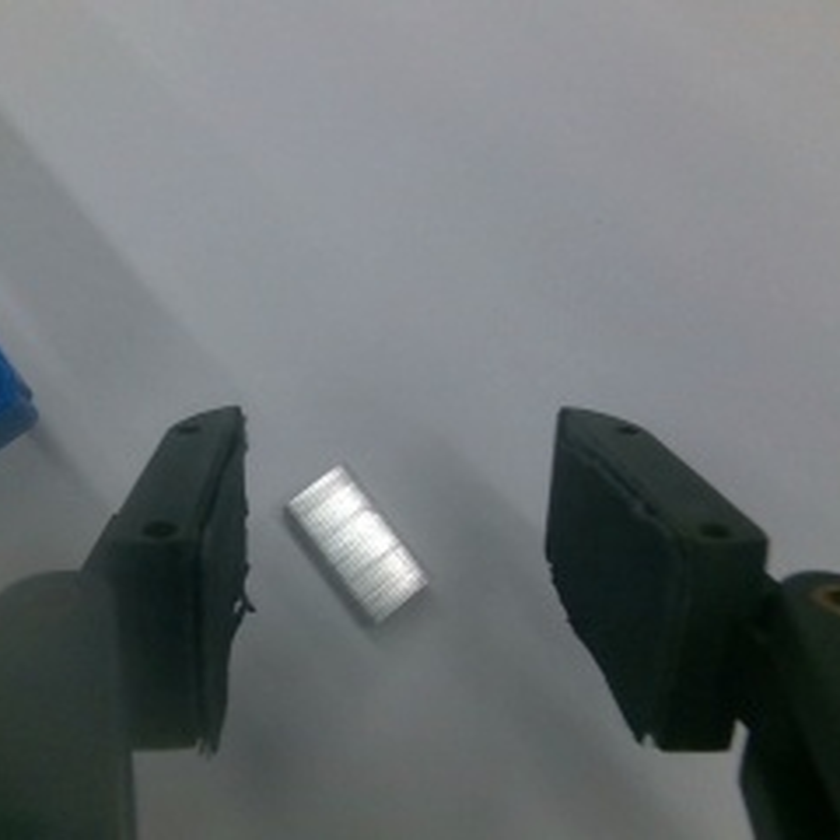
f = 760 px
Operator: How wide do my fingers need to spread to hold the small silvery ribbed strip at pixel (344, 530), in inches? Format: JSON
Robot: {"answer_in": 0.5}
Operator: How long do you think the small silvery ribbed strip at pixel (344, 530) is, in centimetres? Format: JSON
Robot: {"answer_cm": 2.4}
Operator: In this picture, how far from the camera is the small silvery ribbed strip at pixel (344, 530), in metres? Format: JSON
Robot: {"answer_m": 0.125}
